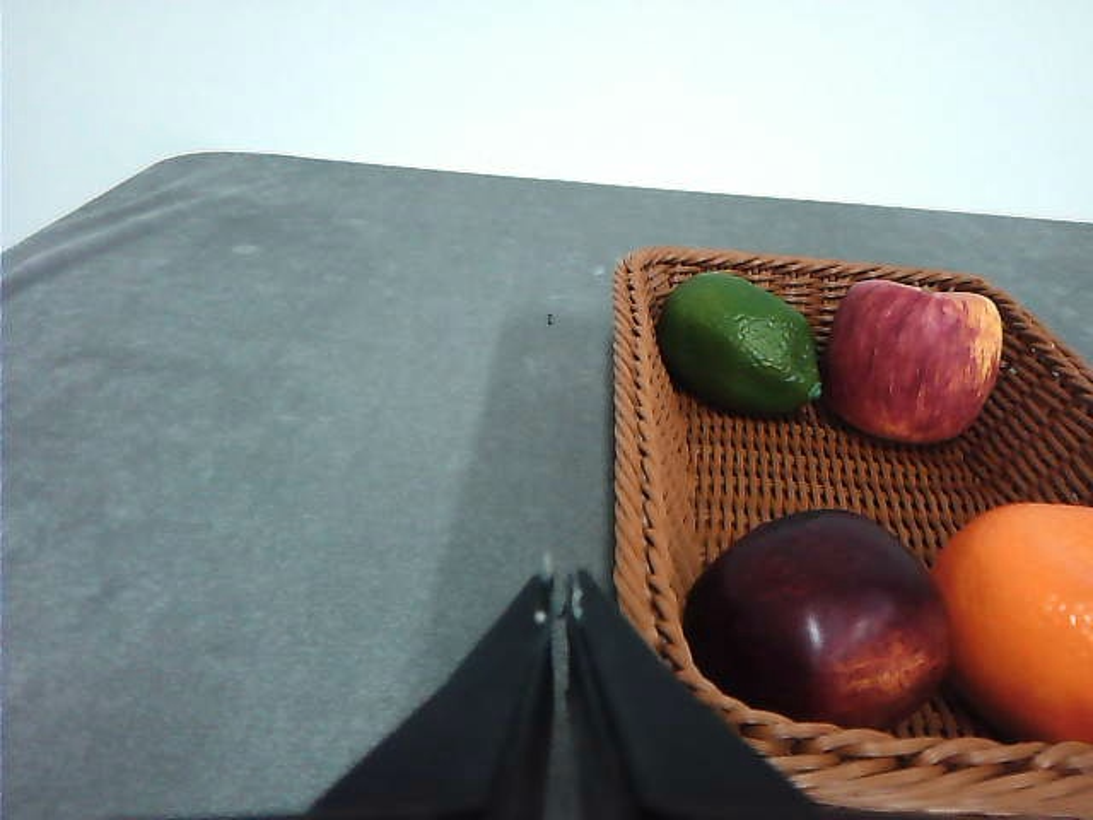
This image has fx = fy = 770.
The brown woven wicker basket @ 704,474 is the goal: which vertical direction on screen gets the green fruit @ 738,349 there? Down.
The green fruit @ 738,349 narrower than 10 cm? Yes.
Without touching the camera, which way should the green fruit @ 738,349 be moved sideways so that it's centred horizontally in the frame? Left.
